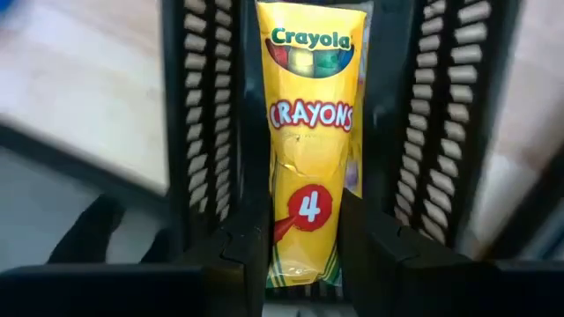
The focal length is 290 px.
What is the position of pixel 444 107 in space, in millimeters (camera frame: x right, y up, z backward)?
(70, 21, -121)

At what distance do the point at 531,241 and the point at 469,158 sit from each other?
3.12 inches

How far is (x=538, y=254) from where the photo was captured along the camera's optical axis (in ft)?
0.471

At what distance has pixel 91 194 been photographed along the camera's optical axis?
7.06 inches

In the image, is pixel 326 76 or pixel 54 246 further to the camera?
pixel 54 246

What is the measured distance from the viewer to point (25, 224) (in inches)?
7.45

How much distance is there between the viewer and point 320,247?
97mm

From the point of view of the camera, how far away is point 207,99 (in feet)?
0.418

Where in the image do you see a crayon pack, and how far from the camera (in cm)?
(307, 132), 9.3 cm

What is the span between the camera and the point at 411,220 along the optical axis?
14.6 cm

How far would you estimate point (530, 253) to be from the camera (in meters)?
0.144

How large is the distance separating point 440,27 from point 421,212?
0.277 feet

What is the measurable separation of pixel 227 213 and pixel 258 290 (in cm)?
8.8

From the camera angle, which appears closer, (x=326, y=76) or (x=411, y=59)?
(x=326, y=76)

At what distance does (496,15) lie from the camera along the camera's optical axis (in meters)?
0.096

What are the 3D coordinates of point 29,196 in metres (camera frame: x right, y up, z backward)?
(-0.162, -0.026, -0.183)

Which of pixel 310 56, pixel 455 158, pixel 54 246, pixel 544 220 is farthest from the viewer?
pixel 54 246

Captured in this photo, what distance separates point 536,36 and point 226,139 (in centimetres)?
16.1
